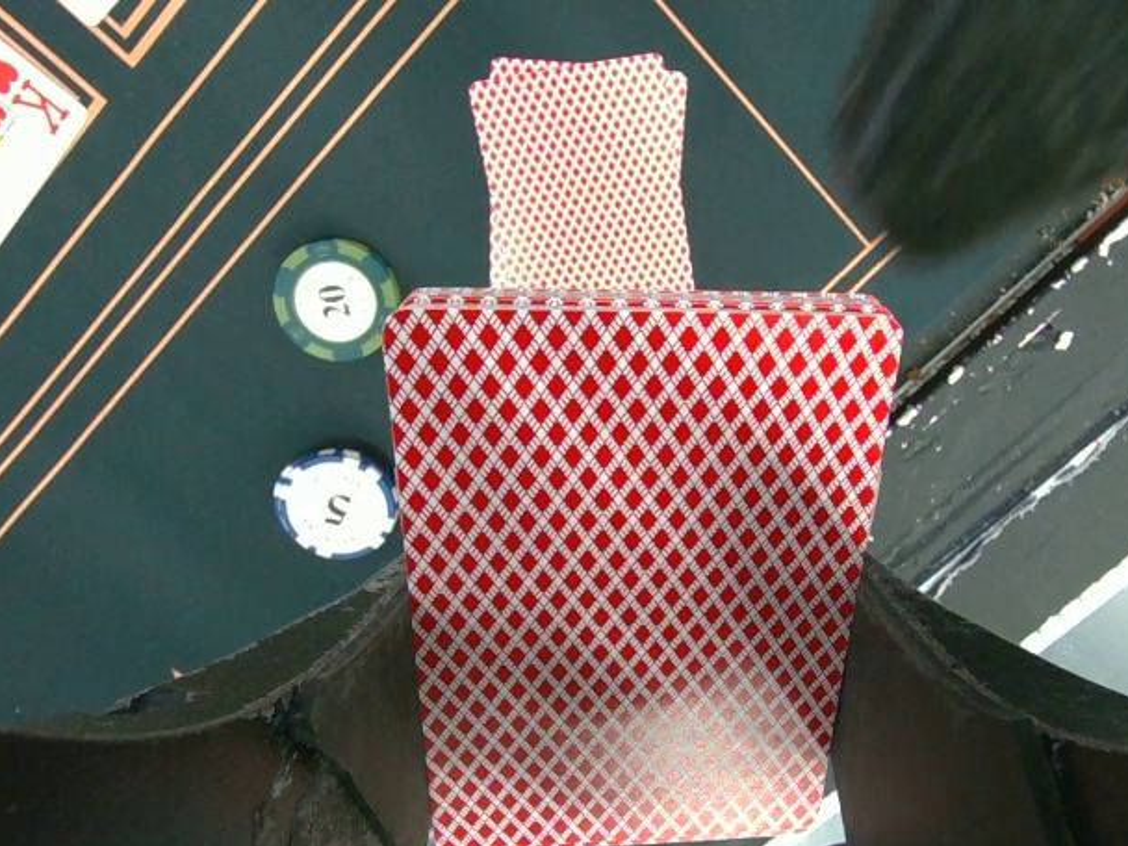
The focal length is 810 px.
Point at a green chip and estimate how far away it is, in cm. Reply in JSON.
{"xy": [334, 297], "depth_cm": 26.5}
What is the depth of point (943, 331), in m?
0.30
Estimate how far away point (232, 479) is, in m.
0.29
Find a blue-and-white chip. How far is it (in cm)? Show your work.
Position in the image: (334, 501)
Opposite edges: (334, 449), (334, 559)
Size in pixels = 559 − 449 = 110 px
Physical size ≈ 4.1 cm
Depth = focal length × physical size / size in pixels = 810 × 4.1 / 110 = 30.2 cm
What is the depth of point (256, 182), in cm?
25.8
